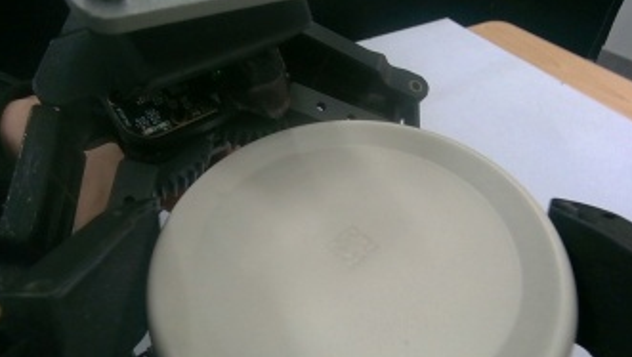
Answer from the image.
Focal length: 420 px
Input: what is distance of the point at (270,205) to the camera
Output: 8.2 cm
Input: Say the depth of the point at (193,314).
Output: 6.8 cm
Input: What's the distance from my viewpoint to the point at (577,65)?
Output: 49.3 cm
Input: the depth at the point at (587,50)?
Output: 144.7 cm
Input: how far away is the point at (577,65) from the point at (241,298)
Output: 55.2 cm
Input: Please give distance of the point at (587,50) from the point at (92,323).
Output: 175.3 cm
